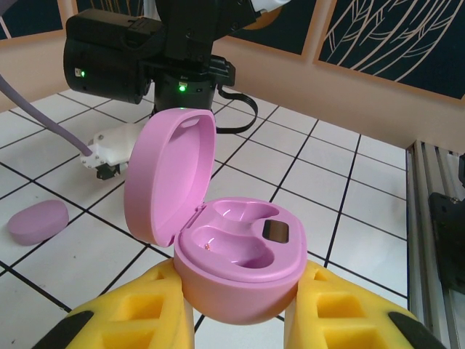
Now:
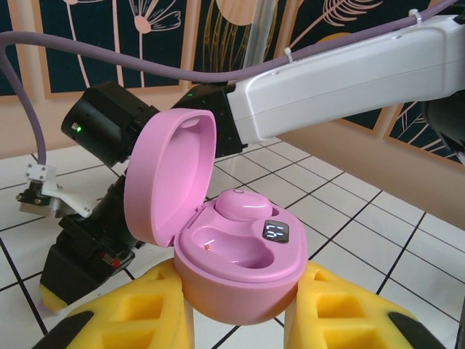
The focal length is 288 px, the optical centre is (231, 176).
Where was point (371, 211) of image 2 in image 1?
[312, 144]
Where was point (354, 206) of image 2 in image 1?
[295, 143]
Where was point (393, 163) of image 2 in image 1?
[325, 89]
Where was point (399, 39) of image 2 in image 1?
out of view
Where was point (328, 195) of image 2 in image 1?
[268, 136]
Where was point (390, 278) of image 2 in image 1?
[342, 213]
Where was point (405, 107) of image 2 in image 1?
[331, 25]
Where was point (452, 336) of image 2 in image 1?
[402, 256]
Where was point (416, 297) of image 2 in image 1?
[368, 227]
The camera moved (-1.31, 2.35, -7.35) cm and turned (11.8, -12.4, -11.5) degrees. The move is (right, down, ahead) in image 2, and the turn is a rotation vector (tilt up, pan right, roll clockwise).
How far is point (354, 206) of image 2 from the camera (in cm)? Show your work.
In image 1: (295, 143)
Lens distortion: small
With the camera's turn undone = (295, 143) rotated by (-11.8, 12.4, 11.5) degrees = (365, 223)
Shift in y = 223 - 206 = 17 px
Pixels from centre = 223 - 176 = 47 px
Depth = (focal length · move down - pixels from centre · move ahead) / shift = (288 · 2.35 - 47 · (-7.35)) / 17 = (676.8 - (-345.45)) / 17 = 1022.25 / 17 = 60.1 cm
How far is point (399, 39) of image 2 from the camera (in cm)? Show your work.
In image 1: out of view, so can't triangulate
Estimated depth ≈ 21.0 cm
